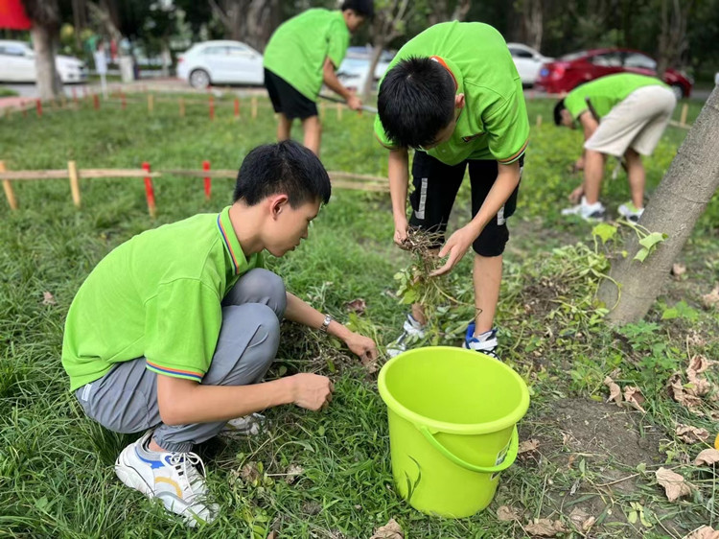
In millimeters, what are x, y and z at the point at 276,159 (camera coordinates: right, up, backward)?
(-257, 341, -1638)

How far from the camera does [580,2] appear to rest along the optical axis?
23797 millimetres

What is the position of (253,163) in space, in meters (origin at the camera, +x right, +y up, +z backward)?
(-0.33, 0.33, -1.67)

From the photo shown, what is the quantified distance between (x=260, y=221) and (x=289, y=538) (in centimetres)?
100

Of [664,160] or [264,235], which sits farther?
[664,160]

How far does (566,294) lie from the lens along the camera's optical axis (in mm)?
2830

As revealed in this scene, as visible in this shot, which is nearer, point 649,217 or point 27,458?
point 27,458

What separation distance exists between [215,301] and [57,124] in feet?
27.0

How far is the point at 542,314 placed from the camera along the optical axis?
9.10 ft

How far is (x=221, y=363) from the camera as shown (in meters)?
1.65

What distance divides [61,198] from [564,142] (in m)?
5.67

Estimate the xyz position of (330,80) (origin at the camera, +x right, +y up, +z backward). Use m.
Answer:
(-0.25, 1.65, -4.59)

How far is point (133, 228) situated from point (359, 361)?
2371mm

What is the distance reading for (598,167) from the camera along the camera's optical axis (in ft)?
14.4

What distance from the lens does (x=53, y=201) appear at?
4305 millimetres

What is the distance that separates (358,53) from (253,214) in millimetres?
17329

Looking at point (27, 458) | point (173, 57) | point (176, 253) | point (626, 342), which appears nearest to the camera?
point (176, 253)

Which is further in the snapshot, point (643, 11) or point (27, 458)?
point (643, 11)

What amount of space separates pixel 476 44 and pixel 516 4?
61.6ft

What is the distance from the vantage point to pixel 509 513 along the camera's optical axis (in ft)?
5.73

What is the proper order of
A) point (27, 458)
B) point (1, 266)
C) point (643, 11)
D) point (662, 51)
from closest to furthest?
point (27, 458), point (1, 266), point (662, 51), point (643, 11)

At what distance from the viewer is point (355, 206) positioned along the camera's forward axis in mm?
4484

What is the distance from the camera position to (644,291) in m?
2.59
